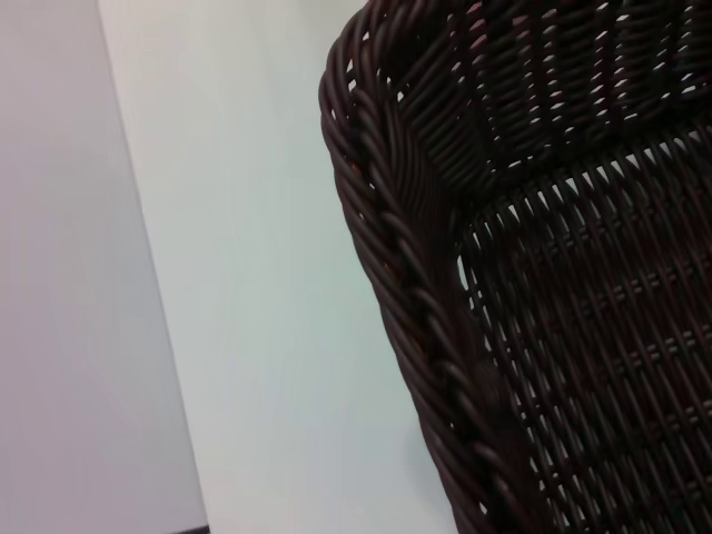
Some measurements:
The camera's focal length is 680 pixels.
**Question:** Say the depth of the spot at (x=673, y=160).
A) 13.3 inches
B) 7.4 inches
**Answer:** A

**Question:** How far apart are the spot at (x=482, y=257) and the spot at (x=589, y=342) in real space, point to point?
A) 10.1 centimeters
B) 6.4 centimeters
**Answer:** B

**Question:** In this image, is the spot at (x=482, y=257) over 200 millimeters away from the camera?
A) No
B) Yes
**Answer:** B

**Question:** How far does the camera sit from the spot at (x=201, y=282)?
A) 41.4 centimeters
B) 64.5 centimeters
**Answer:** A

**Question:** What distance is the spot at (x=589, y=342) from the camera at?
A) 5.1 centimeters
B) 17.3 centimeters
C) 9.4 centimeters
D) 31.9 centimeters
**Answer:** D

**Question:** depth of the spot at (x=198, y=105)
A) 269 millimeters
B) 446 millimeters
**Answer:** B

